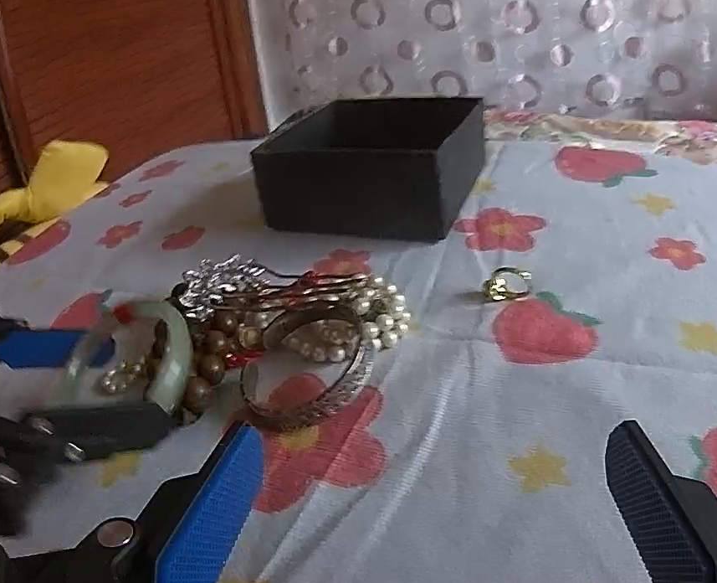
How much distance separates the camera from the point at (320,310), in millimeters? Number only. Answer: 237
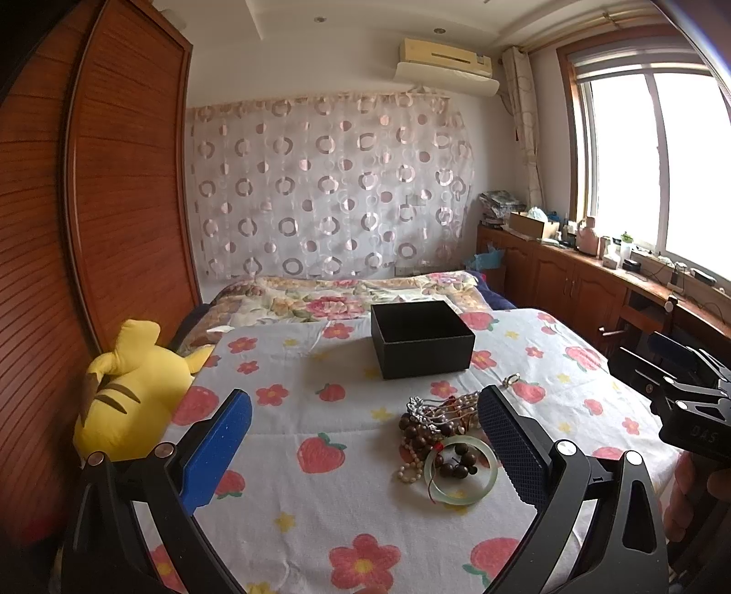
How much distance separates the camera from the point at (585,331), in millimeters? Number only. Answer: 1214
